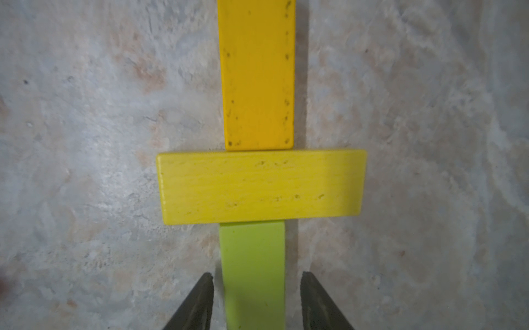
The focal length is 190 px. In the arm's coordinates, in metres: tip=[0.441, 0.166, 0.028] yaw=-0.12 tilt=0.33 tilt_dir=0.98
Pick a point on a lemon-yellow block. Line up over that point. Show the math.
Lemon-yellow block: at (252, 186)
Going straight down, the gripper lands at: (257, 280)
Gap right in the image ≈ -0.004 m
Gap up in the image ≈ 0.047 m
Image right, in the arm's axes = (cos(yaw), sin(yaw)) = (cos(-0.12), sin(-0.12)) = (0.993, -0.120)
Image up, in the arm's axes = (-sin(yaw), cos(yaw)) = (0.120, 0.993)
Move = gap right · image right + gap up · image up = -0.004 · (0.993, -0.120) + 0.047 · (0.120, 0.993) = (0.002, 0.047) m
New position = tip + move = (0.441, 0.166) + (0.002, 0.047) = (0.443, 0.213) m
Distance to move = √(0.002² + 0.047²) = 0.047 m
Lined up already (within 0.02 m)? 0.047 ≥ 0.02, so no
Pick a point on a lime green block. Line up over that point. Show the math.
Lime green block: at (252, 242)
Going straight down, the gripper lands at: (257, 280)
Gap right in the image ≈ -0.004 m
Gap up in the image ≈ 0.024 m
Image right, in the arm's axes = (cos(yaw), sin(yaw)) = (cos(-0.12), sin(-0.12)) = (0.993, -0.120)
Image up, in the arm's axes = (-sin(yaw), cos(yaw)) = (0.120, 0.993)
Move = gap right · image right + gap up · image up = -0.004 · (0.993, -0.120) + 0.024 · (0.120, 0.993) = (-0.001, 0.024) m
New position = tip + move = (0.441, 0.166) + (-0.001, 0.024) = (0.440, 0.190) m
Distance to move = √((-0.001)² + 0.024²) = 0.024 m
Lined up already (within 0.02 m)? 0.024 ≥ 0.02, so no
